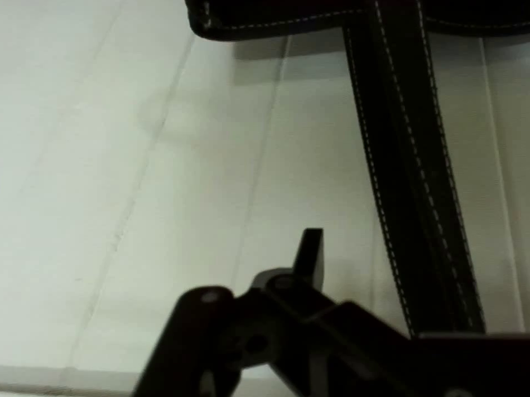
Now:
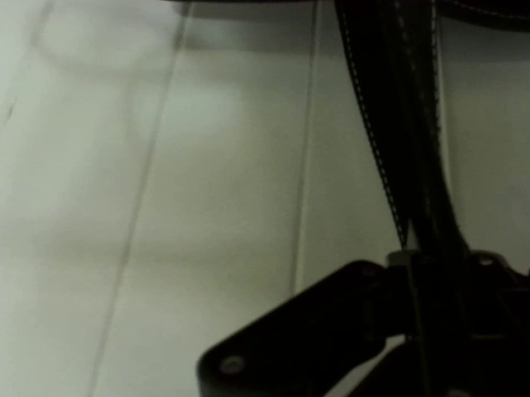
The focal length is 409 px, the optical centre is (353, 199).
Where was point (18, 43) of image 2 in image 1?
[168, 71]
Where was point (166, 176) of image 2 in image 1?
[277, 156]
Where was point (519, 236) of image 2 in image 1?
out of view
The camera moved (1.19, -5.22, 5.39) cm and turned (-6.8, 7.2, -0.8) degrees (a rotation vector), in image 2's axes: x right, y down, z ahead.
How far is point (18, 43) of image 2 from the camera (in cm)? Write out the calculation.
In image 1: (168, 71)
Lens distortion: small
Corrected for the turn = (168, 71) rotated by (6.8, -7.2, 0.8) degrees = (93, 1)
Shift in x = 93 - 18 = 75 px
Pixels from centre = 93 - 353 = -260 px
Depth = (focal length × move right - pixels from centre × move ahead) / shift = (409 × 1.19 - (-260) × 5.39) / 75 = (486.71 - (-1401.4)) / 75 = 1888.11 / 75 = 25.2 cm
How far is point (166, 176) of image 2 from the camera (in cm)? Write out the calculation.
In image 1: (277, 156)
Lens distortion: small
Corrected for the turn = (277, 156) rotated by (6.8, -7.2, 0.8) degrees = (221, 102)
Shift in y = 102 - 176 = -74 px
Pixels from centre = 102 - 199 = -97 px
Depth = (focal length × move down - pixels from centre × move ahead) / shift = (409 × (-5.22) - (-97) × 5.39) / (-74) = (-2134.98 - (-522.83)) / (-74) = -1612.15 / (-74) = 21.8 cm
